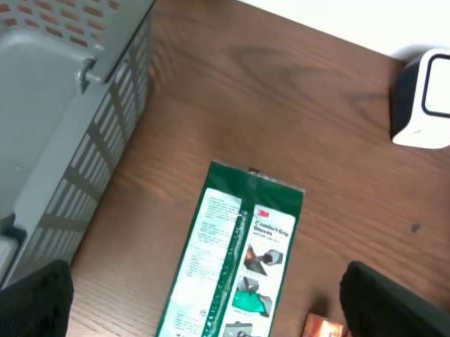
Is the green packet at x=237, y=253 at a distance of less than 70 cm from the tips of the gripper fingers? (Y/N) Y
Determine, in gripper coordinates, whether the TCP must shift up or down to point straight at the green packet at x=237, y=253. down
